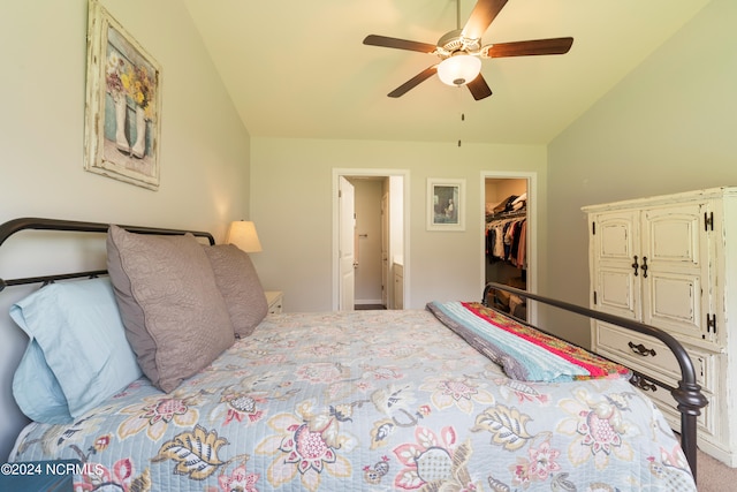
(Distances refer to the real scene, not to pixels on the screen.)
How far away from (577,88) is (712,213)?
5.51 feet

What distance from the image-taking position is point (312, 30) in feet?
6.89

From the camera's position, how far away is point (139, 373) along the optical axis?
995mm

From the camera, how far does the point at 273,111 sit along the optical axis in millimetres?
2902

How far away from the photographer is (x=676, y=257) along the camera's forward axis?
5.65ft

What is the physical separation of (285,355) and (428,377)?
2.03 ft

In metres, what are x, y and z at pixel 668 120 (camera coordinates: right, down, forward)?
(2.26, -0.95, 2.18)

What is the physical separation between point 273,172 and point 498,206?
3.35 m

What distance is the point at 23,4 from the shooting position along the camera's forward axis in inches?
37.5

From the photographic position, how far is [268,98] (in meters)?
2.74

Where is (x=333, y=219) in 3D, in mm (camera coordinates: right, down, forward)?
(-413, -311, 3396)

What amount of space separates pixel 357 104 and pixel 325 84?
37cm

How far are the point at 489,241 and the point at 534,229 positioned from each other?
28.6 inches

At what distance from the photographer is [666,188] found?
2211mm

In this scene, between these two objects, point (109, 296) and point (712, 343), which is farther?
point (712, 343)

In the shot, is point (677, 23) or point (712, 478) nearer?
point (712, 478)

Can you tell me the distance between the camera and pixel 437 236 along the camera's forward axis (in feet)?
11.5

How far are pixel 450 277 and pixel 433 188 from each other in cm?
110

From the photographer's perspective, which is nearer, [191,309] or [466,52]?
[191,309]

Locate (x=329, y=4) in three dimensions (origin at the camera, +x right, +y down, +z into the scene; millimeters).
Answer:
(-257, -1613, 1928)

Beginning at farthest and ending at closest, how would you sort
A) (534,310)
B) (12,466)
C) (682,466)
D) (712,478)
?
(534,310), (712,478), (682,466), (12,466)

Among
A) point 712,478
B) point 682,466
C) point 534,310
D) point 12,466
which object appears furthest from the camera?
point 534,310

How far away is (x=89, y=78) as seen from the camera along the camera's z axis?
1173mm
